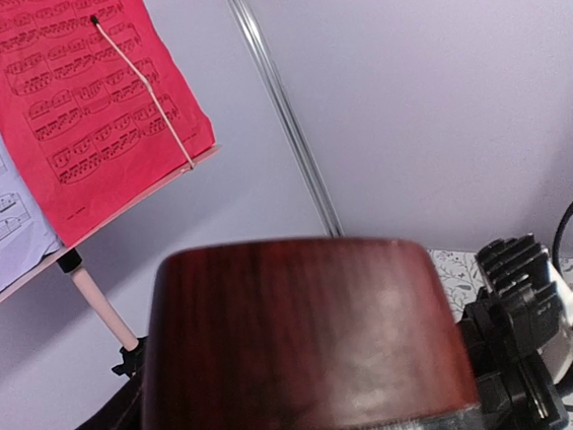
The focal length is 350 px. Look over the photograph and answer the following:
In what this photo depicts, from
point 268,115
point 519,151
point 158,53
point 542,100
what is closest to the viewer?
point 158,53

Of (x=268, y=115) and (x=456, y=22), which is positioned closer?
(x=456, y=22)

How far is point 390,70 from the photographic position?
0.632 m

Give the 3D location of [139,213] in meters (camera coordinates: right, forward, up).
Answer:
(-0.273, 0.605, 0.001)

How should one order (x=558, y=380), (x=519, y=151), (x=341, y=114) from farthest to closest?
(x=341, y=114), (x=519, y=151), (x=558, y=380)

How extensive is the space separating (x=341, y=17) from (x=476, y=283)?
598 millimetres

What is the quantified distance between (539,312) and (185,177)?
2.147ft

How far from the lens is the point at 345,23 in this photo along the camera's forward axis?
2.075 feet

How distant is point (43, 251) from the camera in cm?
24.3

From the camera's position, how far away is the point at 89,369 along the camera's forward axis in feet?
1.722

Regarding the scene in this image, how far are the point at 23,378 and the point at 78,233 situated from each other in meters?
0.427

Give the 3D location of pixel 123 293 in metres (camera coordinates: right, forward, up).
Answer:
(-0.300, 0.579, -0.147)

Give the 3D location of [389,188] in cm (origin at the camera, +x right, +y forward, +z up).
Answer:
(24.6, 79.5, 6.3)

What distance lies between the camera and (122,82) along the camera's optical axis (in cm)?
30.5

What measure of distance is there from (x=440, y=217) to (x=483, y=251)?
2.254ft

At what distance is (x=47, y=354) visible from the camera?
0.472 m

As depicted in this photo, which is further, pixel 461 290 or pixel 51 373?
pixel 461 290

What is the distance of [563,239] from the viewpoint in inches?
21.89

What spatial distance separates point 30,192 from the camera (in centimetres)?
23.5

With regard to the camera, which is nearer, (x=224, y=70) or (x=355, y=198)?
(x=224, y=70)

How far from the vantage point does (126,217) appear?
585mm

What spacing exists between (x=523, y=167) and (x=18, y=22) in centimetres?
78.6

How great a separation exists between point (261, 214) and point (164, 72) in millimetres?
504
